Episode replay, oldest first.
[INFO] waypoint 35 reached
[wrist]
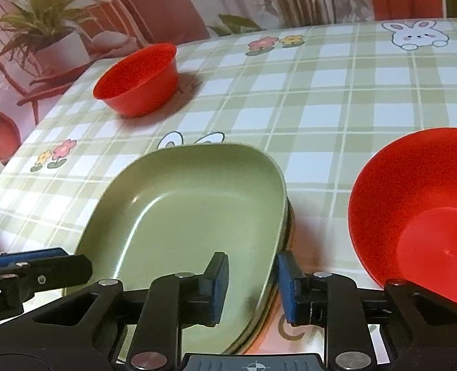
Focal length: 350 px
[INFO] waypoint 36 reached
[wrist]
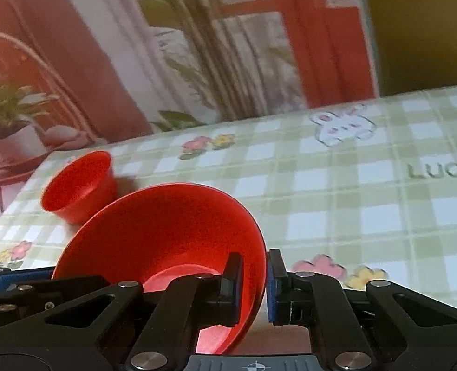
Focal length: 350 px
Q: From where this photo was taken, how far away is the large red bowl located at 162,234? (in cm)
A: 19 centimetres
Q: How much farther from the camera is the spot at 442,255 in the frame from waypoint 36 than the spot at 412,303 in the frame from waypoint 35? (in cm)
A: 16 centimetres
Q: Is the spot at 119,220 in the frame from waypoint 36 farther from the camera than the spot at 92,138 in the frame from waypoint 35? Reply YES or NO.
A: NO
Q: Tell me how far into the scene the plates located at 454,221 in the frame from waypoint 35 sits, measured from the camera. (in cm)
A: 19 centimetres
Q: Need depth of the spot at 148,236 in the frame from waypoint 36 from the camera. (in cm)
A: 19 centimetres
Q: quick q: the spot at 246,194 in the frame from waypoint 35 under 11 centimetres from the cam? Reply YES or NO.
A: NO
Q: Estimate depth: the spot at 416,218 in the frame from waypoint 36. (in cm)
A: 27 centimetres
